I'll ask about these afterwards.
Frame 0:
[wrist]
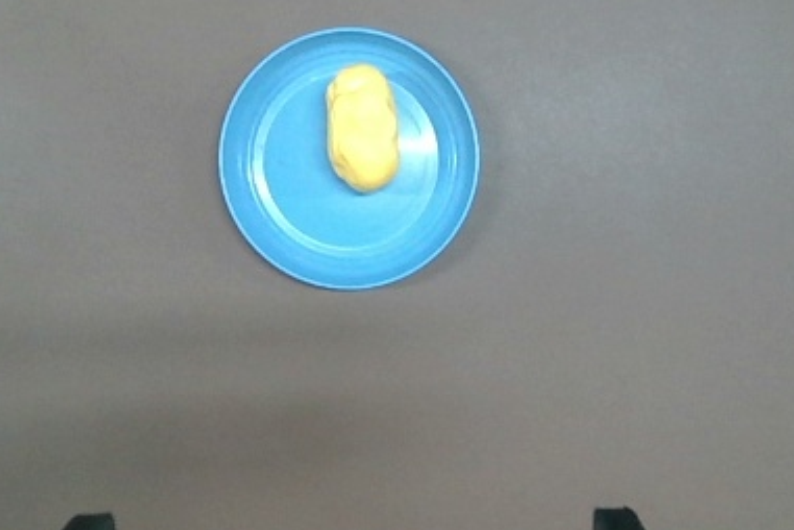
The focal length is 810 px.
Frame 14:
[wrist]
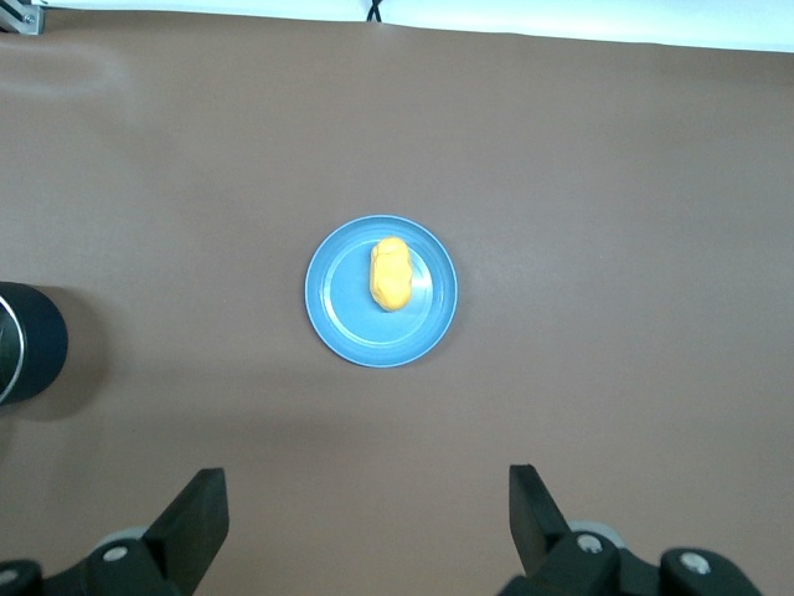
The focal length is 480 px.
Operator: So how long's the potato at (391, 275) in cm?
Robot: 9.3
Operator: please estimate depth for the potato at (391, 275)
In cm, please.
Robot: 60.4
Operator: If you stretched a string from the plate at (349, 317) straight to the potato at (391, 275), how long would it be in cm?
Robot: 8.5
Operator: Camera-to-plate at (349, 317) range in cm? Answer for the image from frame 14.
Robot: 63.7
